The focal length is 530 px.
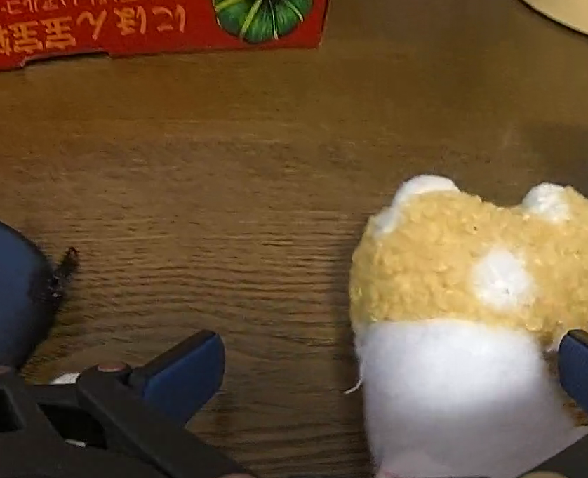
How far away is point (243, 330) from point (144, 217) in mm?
69

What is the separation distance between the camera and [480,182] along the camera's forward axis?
24.2cm

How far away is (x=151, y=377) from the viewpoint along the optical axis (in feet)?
0.354

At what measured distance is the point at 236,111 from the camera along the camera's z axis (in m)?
0.266

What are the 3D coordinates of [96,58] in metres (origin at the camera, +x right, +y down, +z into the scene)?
(-0.125, -0.106, 0.292)

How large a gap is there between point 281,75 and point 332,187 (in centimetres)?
9.1

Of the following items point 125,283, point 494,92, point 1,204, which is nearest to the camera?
point 125,283

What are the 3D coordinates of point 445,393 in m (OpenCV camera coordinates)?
(0.036, 0.039, 0.122)

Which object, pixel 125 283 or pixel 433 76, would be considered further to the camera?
pixel 433 76

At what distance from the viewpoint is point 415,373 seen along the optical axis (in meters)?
0.128

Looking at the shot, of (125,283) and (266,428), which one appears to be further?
(125,283)

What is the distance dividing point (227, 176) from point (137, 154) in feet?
0.155

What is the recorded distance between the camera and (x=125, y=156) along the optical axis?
0.240 m

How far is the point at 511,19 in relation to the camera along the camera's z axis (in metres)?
0.367

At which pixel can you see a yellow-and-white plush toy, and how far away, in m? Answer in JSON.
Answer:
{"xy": [488, 271], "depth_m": 0.135}

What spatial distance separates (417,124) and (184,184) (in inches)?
4.93

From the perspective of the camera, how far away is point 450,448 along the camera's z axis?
11.4cm

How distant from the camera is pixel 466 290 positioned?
0.439ft
